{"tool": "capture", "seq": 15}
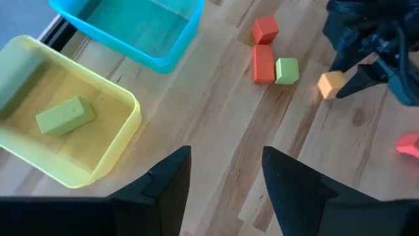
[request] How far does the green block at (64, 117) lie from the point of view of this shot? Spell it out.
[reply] Twenty-eight centimetres.
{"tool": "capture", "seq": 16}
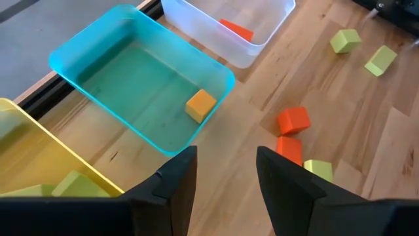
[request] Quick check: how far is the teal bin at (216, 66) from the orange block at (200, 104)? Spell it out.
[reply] Five centimetres.
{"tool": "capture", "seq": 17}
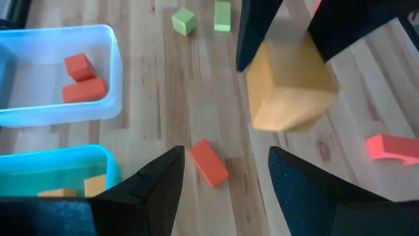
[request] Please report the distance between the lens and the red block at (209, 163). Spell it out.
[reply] Twenty-nine centimetres.
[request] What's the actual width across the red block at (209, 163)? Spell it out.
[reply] Three centimetres.
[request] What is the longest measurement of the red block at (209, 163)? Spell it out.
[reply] Six centimetres.
